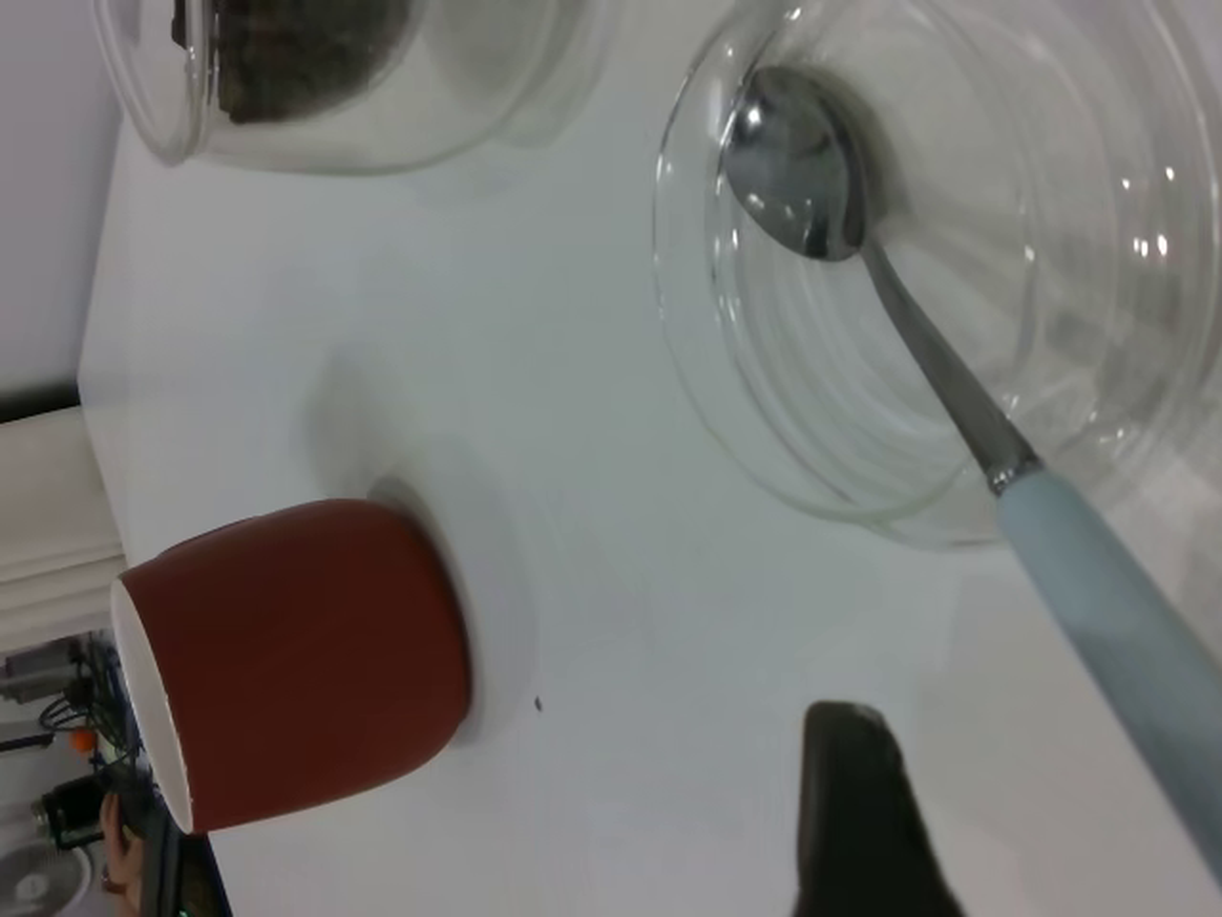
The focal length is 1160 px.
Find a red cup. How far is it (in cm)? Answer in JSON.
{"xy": [291, 640], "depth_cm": 33.0}
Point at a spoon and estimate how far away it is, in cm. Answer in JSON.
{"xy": [799, 170], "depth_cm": 18.3}
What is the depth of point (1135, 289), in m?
0.148
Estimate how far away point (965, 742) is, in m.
0.192
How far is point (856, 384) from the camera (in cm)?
19.3
